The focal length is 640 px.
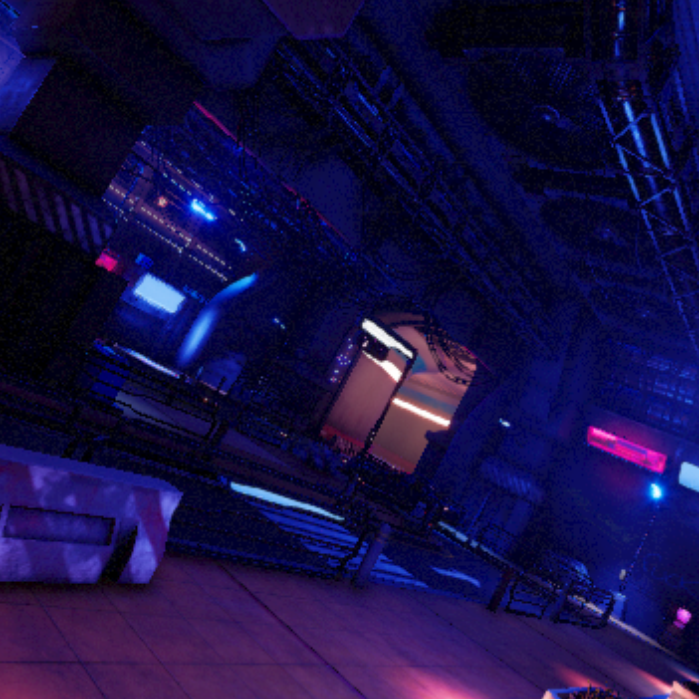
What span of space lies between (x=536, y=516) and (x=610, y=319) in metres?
10.4

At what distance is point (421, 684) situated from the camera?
741 centimetres

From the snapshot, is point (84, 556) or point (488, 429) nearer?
point (84, 556)

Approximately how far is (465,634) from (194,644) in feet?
22.0

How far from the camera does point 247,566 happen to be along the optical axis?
8435mm

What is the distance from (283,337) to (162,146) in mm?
17570

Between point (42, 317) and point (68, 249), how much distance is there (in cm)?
149

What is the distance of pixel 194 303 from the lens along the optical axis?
143 ft

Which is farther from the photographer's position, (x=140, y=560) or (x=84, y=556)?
(x=140, y=560)

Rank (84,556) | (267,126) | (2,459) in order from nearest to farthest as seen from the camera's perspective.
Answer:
(2,459) < (84,556) < (267,126)

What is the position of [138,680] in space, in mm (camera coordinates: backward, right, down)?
(-4592, -1467, 2309)

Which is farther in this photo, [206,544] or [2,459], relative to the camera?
[206,544]

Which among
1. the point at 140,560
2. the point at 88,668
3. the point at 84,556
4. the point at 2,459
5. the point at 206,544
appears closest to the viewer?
the point at 88,668

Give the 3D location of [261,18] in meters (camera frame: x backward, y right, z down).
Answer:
(-10.45, -1.42, -5.46)

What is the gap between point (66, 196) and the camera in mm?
13082

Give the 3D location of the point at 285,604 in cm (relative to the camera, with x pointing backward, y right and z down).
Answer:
(-774, -74, 304)

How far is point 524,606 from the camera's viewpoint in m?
19.3

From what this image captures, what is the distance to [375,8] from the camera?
17567 mm

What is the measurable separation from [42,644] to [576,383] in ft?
97.3

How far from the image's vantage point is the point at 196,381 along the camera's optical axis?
40.3 metres

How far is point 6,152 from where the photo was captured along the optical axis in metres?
12.2

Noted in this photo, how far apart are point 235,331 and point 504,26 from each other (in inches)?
1296

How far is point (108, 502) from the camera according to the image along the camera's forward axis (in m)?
5.69
